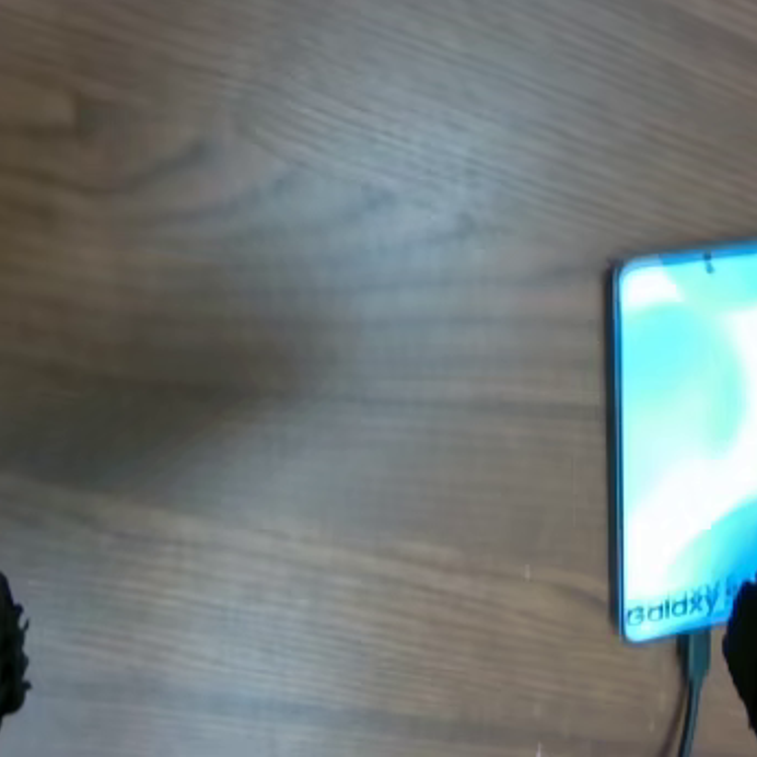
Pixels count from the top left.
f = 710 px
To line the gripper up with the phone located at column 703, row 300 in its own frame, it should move 12.5 cm to the right and 2.1 cm down.
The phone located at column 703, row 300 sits 26.0 cm from the camera.
